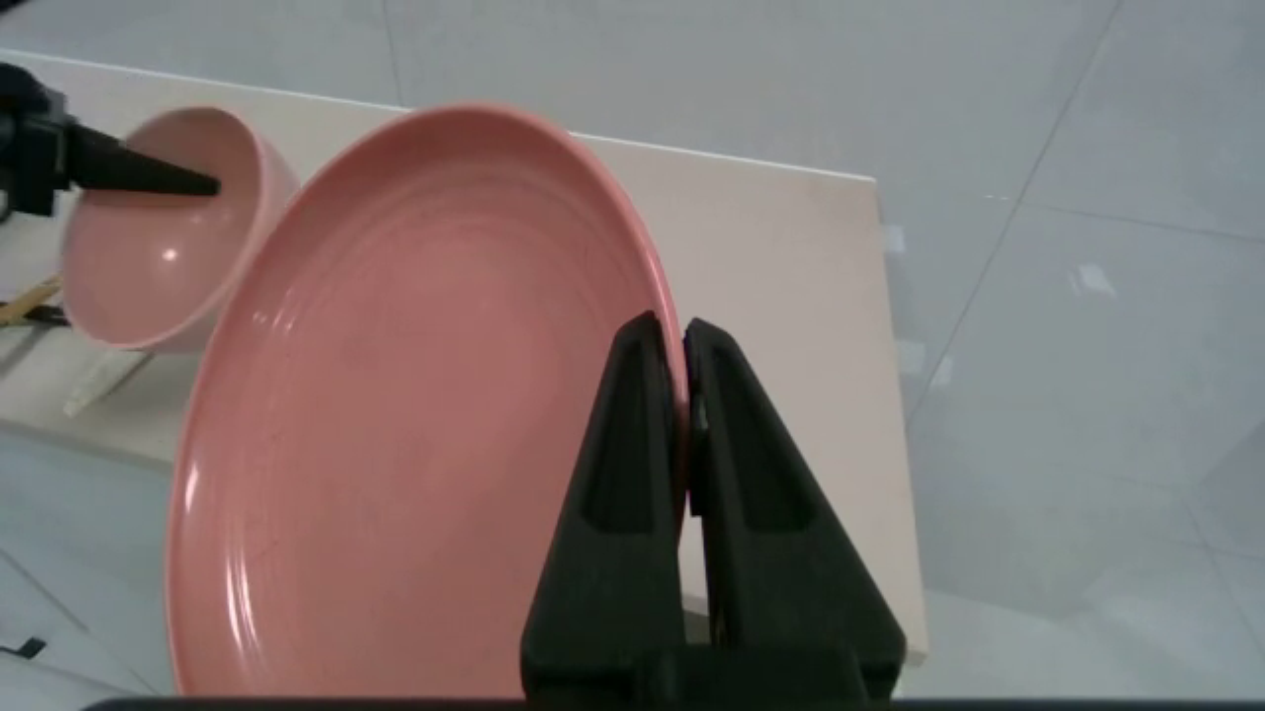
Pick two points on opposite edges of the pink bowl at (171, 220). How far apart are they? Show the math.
Physical span ≈ 14.8 cm
Edge pixels: (102, 340), (232, 117)
Span in the image = sqrt((232 - 102)^2 + (340 - 117)^2) = 258 px
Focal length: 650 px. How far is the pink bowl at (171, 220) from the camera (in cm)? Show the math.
Distance = focal length * physical span / span in the image = 650 * 14.8 / 258 = 37.3 cm
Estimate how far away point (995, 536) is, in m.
1.12
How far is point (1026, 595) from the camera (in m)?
1.20
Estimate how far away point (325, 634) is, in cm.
16.6
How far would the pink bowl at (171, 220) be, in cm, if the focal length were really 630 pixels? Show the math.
Distance = focal length * physical span / span in the image = 630 * 14.8 / 258 = 36.1 cm
